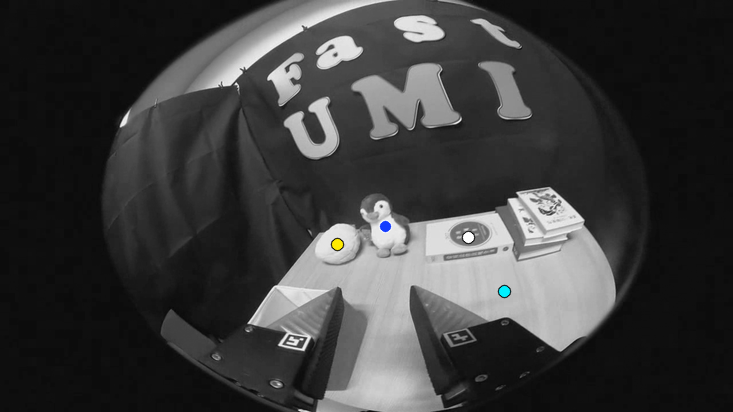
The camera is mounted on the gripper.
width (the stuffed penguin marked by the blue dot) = 12.7 centimetres
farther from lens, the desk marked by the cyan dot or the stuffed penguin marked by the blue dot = the stuffed penguin
